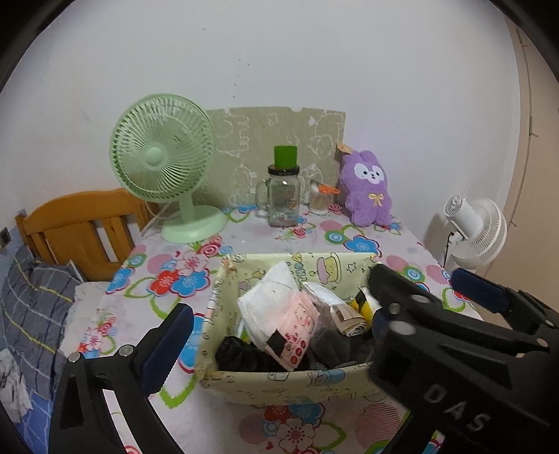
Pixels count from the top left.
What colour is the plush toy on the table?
The plush toy is purple.
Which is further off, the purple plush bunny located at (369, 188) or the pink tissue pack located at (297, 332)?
the purple plush bunny
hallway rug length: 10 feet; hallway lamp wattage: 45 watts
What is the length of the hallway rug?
10 feet
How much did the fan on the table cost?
I can't tell the fan's price from a photo.
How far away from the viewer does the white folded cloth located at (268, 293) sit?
20.8 centimetres
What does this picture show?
A table with a flowered cloth holds a bin of mixed items, a fan, a glass jar mug and a plush toy, with black gripper parts in the foreground.
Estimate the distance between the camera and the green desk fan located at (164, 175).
32.5 centimetres
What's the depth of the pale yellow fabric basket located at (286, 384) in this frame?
13.1 centimetres
